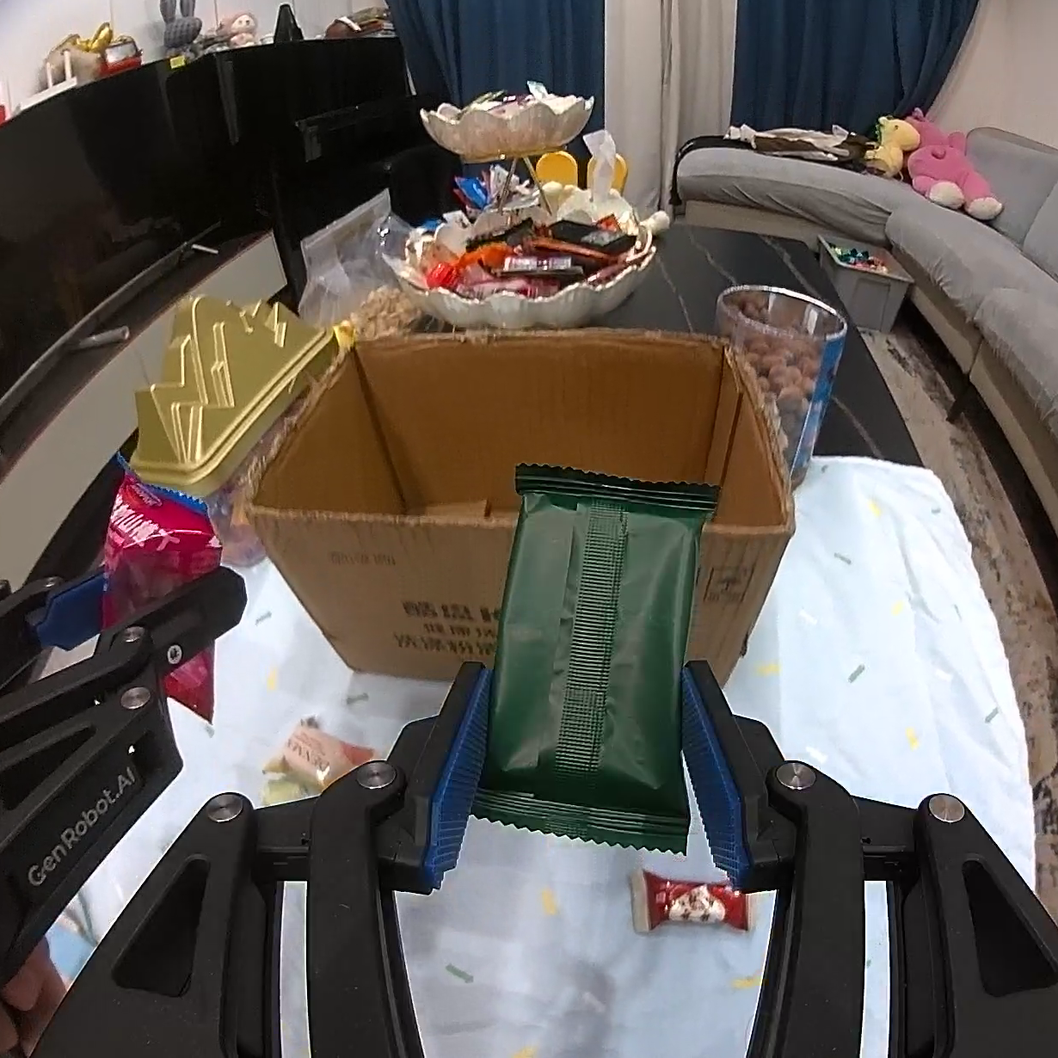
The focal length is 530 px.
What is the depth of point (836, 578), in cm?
34.9
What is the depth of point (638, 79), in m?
1.686
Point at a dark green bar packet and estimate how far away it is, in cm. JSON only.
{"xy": [603, 629], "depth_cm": 11.9}
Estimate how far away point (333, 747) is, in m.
0.254
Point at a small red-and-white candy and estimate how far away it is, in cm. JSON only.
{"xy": [693, 904], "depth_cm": 20.5}
